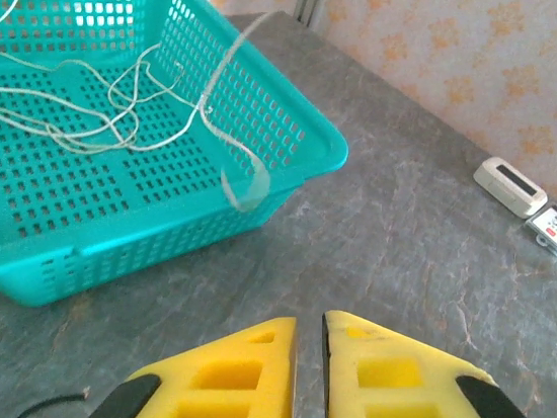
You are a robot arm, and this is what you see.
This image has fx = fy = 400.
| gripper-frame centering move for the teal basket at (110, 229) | 97 mm to the left, 30 mm down |
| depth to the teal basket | 192 mm |
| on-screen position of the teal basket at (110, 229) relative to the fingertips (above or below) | above |
